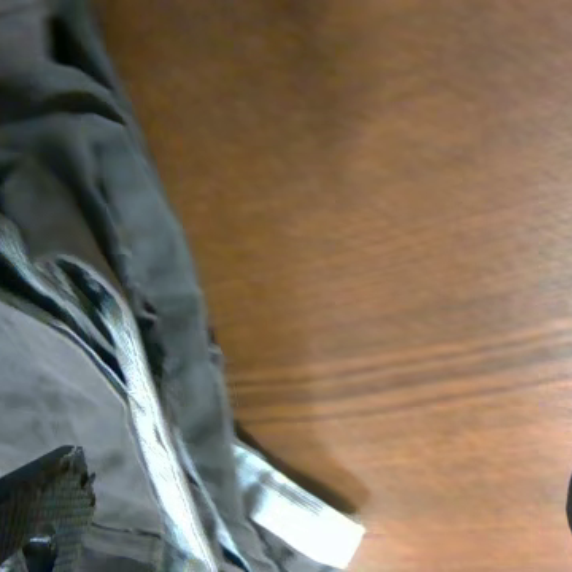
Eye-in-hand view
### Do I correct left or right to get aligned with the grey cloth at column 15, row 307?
left

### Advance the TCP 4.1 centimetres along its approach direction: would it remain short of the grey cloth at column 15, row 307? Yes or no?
Yes

